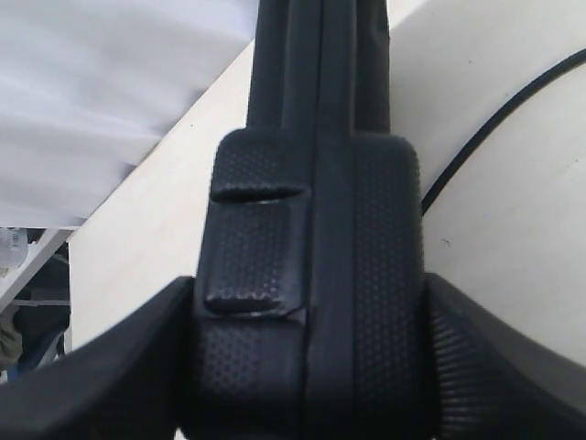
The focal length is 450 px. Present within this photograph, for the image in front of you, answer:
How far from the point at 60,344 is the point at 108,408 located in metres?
1.535

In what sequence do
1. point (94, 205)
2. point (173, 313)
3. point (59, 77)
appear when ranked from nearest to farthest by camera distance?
point (173, 313) → point (59, 77) → point (94, 205)

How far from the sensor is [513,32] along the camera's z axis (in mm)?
308

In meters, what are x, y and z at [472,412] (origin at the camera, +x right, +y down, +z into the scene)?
(0.033, 0.038, 0.082)

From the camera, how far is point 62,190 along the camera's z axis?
1.968 ft

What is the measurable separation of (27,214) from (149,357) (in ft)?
2.064

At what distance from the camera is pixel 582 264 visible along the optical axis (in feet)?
0.819

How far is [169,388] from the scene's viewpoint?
9.4 cm

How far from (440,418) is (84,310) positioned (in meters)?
0.612

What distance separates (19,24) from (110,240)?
0.292 meters

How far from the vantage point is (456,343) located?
0.090 metres

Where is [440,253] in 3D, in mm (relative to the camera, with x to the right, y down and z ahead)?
(99, 34, 301)

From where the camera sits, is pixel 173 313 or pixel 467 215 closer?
pixel 173 313

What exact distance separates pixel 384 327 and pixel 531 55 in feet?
0.888

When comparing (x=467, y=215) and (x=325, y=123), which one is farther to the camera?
(x=467, y=215)

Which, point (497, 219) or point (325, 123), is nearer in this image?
point (325, 123)

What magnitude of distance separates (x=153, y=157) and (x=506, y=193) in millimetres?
437

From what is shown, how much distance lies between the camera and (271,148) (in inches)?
4.70

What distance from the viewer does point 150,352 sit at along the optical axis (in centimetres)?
8.2

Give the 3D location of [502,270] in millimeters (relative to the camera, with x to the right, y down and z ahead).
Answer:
(127, 41, 274)

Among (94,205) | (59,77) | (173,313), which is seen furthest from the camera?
(94,205)

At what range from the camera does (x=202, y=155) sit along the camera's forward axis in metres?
0.512

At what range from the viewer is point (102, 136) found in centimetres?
54.5
